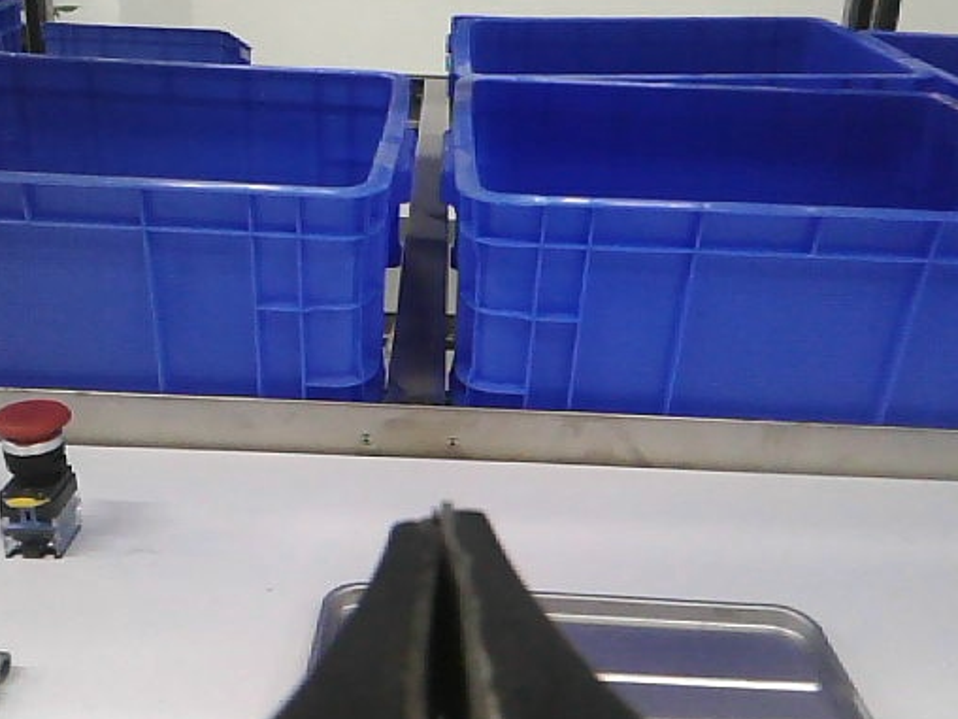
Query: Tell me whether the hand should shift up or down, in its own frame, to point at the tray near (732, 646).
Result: Down.
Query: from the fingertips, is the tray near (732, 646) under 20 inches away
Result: Yep.
